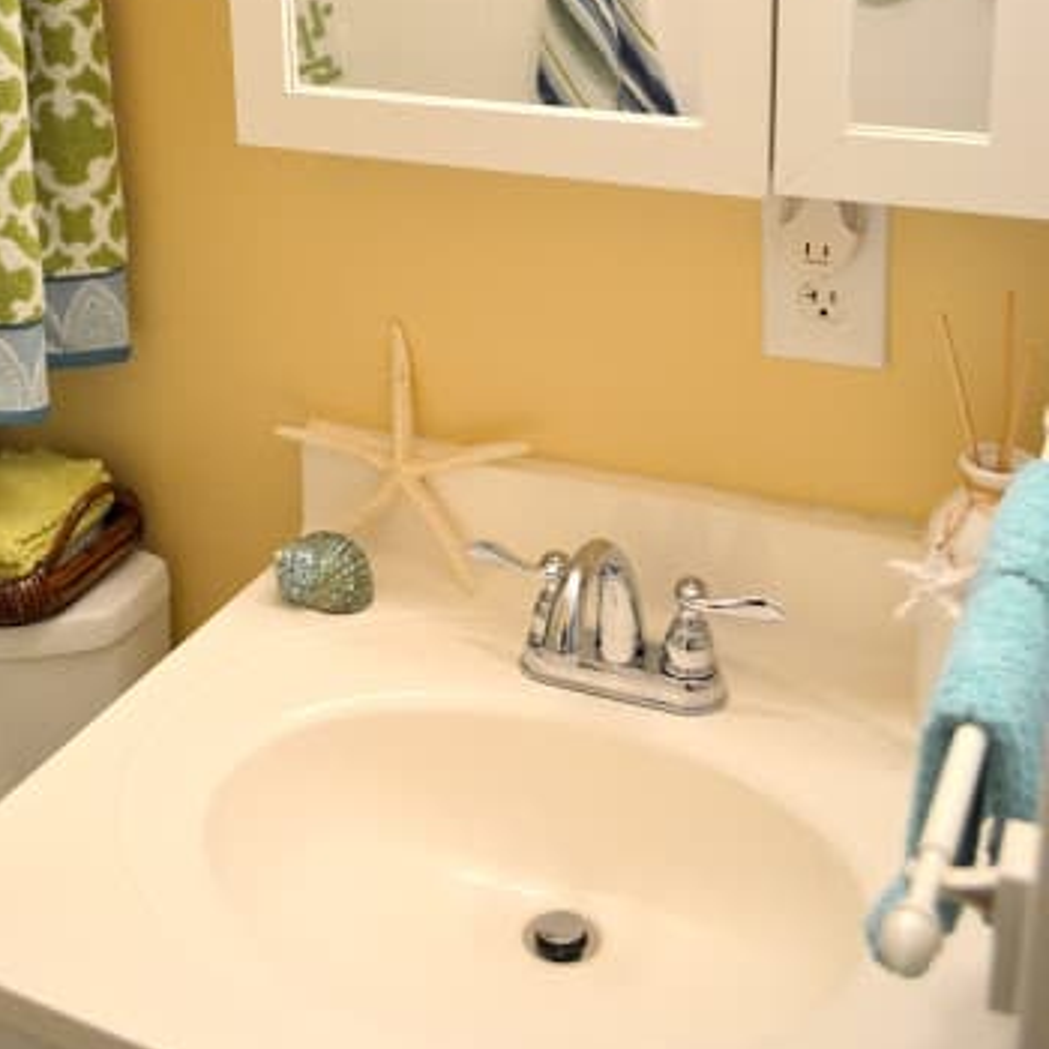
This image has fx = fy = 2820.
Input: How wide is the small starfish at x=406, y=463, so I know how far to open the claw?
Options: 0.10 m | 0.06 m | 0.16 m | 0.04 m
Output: 0.16 m
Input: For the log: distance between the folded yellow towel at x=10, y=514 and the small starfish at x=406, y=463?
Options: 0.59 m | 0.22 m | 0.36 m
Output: 0.36 m
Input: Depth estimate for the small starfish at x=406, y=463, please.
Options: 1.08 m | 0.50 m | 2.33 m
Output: 2.33 m
